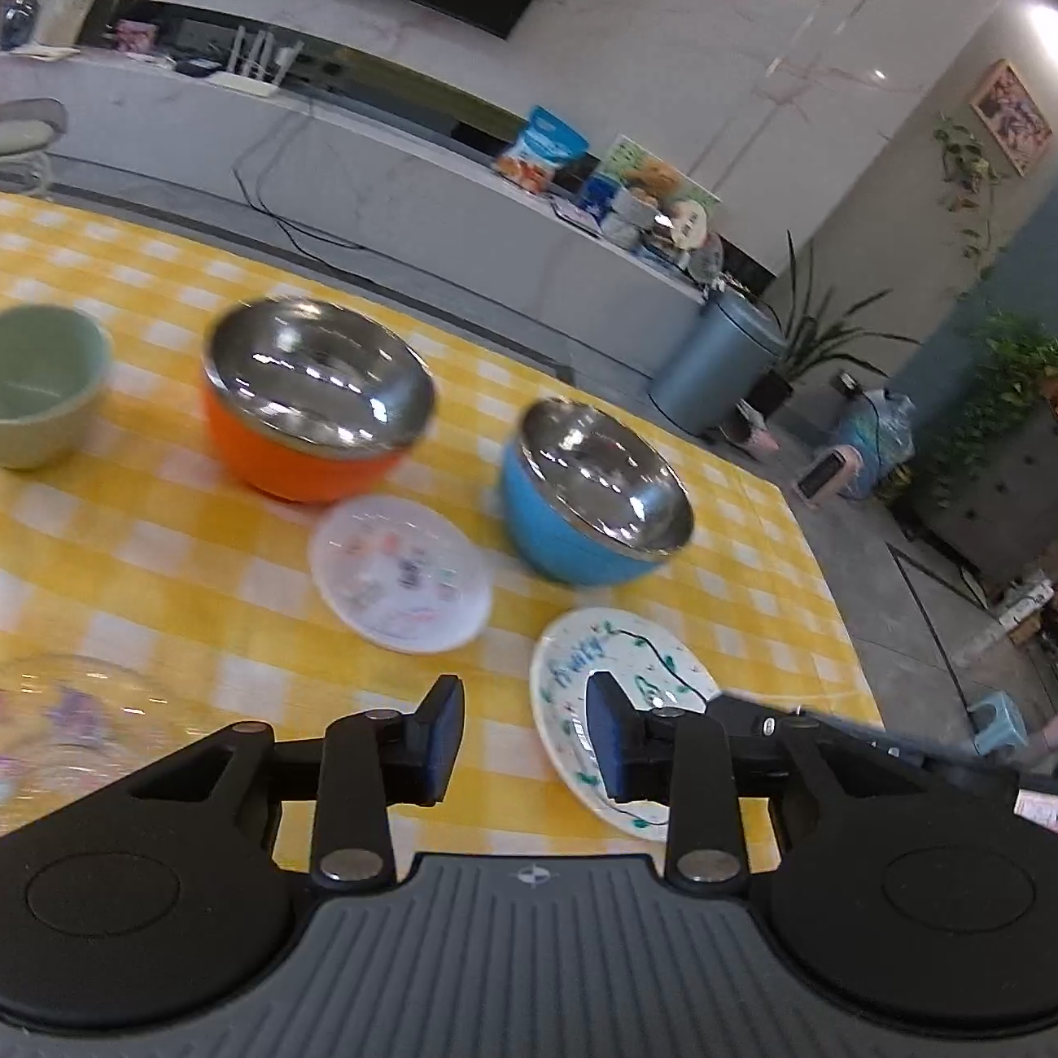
To fit around the small white plate at (398, 574), the fingers should spread 0.10 m.
The matte sage-green bowl at (24, 383) is at a depth of 0.22 m.
Comparing the orange bowl at (310, 406) and the yellow-and-white checked tablecloth at (122, 536), the more distant object is the orange bowl.
The 3D distance between the orange bowl at (310, 406) and the small white plate at (398, 574) comes to 0.10 m.
